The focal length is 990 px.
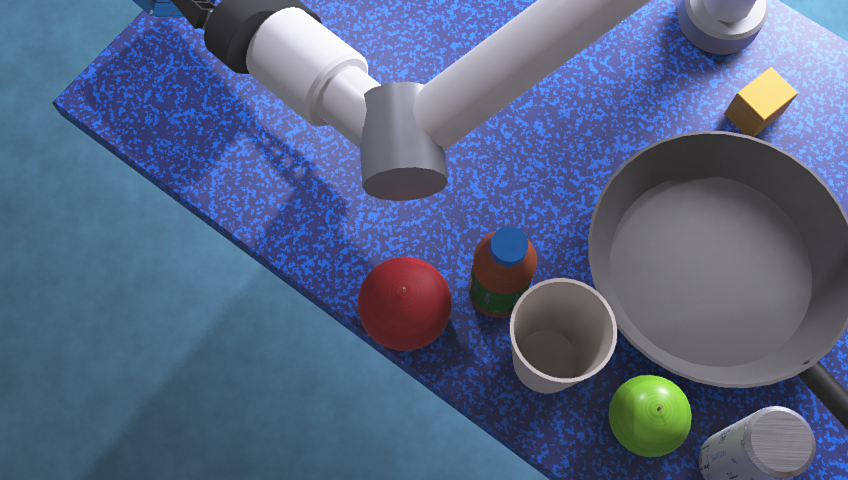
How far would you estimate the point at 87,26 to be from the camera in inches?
67.82

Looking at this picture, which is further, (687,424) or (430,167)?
(687,424)

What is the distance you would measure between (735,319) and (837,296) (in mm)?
89

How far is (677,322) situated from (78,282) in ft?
3.367

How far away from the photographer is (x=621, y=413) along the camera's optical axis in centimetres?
81.9

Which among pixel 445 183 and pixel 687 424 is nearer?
pixel 445 183

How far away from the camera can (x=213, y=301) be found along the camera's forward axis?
1.557 m

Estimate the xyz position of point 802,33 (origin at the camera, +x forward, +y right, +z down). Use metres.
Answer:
(1.001, 0.383, -0.209)

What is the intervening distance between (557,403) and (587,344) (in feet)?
0.209

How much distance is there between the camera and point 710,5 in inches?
37.73

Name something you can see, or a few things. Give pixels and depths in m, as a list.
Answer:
- block [760, 103]: 0.925 m
- bottle [501, 271]: 0.803 m

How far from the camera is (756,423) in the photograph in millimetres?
734

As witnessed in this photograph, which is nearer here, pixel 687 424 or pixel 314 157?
pixel 687 424

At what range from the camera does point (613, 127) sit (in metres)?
0.964

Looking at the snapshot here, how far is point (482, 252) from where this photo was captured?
814 millimetres

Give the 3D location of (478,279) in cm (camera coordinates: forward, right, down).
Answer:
(82.9, 4.6, 3.3)

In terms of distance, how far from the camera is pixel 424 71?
983 millimetres

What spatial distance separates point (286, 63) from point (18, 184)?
1038 mm
